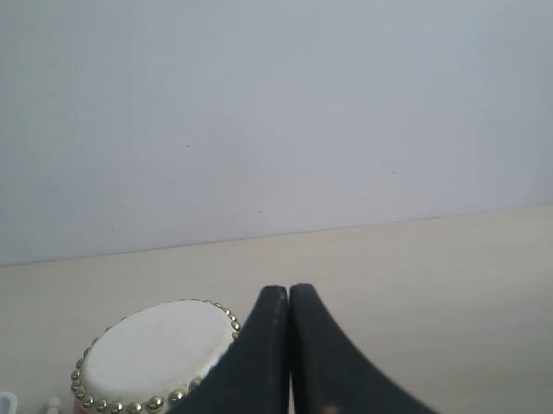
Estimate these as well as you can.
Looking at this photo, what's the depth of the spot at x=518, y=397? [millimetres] 373mm
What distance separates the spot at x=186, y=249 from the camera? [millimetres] 707mm
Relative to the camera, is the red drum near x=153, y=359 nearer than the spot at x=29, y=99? yes
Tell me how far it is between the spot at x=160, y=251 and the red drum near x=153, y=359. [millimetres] 420mm
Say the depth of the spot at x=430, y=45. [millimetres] 582mm
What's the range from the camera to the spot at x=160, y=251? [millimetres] 715mm
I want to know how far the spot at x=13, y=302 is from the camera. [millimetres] 631mm
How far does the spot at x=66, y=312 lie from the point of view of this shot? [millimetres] 588mm
